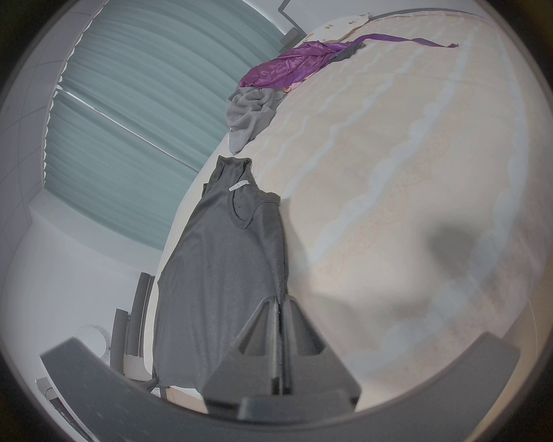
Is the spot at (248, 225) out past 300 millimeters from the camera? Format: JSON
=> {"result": false}
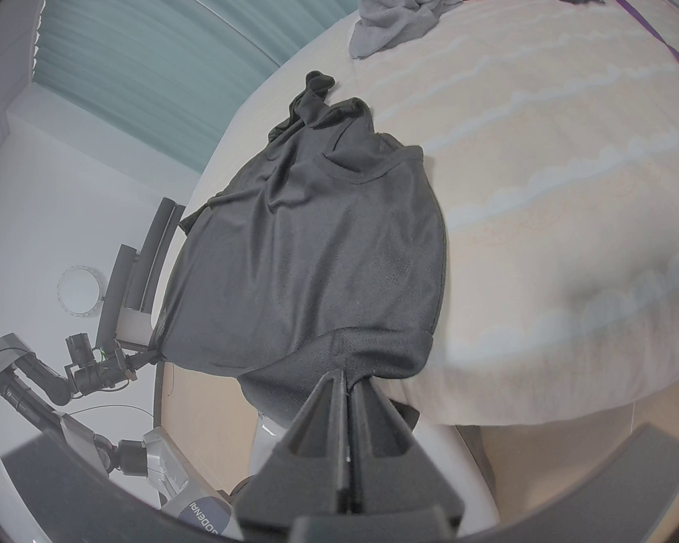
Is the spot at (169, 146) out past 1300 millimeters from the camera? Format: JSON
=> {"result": true}
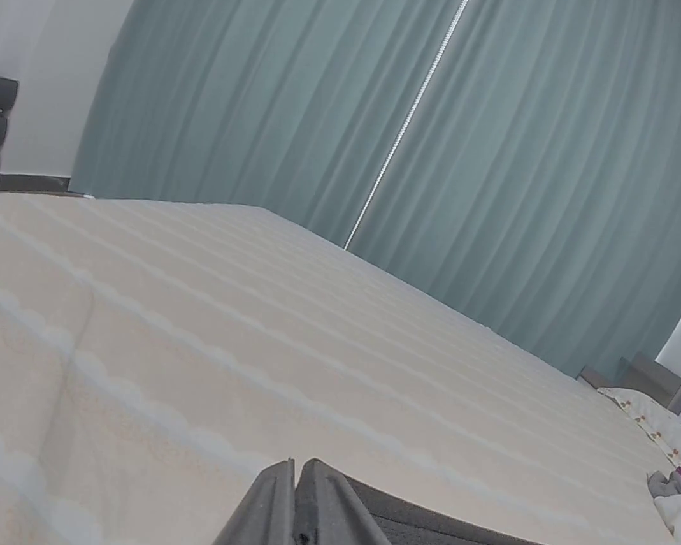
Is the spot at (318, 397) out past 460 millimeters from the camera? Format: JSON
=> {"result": false}
